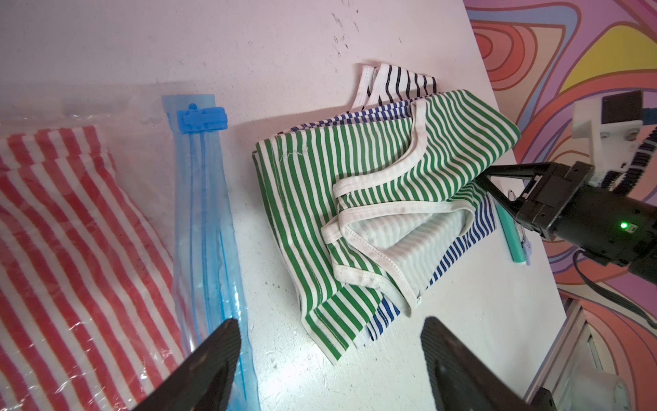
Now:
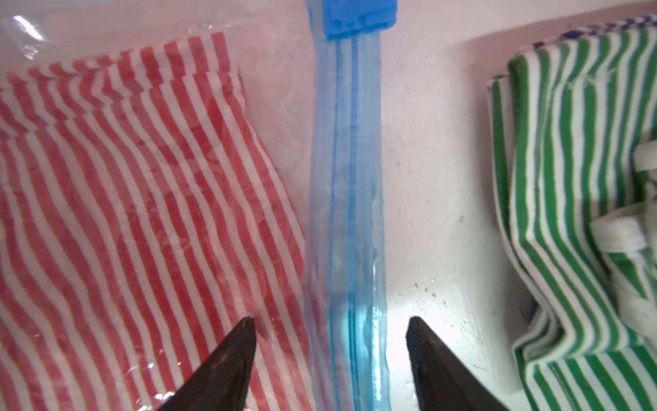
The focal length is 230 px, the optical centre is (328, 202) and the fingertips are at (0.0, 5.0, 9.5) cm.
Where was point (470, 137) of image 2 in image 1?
[249, 182]
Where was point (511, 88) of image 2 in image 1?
[259, 158]
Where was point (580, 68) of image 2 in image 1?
[291, 147]
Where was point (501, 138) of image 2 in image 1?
[262, 184]
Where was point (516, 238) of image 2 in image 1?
[281, 245]
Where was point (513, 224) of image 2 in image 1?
[278, 237]
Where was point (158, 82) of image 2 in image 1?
[28, 164]
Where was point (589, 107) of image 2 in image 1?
[303, 166]
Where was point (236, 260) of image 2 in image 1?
[113, 294]
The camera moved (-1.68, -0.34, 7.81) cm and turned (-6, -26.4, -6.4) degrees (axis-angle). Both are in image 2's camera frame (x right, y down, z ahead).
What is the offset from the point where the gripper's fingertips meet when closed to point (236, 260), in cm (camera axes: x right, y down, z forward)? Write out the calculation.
Same point in image 1: (113, 294)
Lens distortion: small, but non-square pixels can throw off triangulation
Depth: about 12.0 cm
Right of the camera = (x - centre x) * depth / focal length = (236 - 328) * 12.0 / 230 = -4.8 cm
Down from the camera = (y - centre y) * depth / focal length = (260 - 202) * 12.0 / 230 = 3.0 cm
From the fingertips = (right, down, depth) - fingertips = (-4.8, 3.0, 12.0) - (0.0, 5.0, 9.5) = (-4.8, -2.0, 2.5) cm
If I closed now, would that point be between the fingertips? no
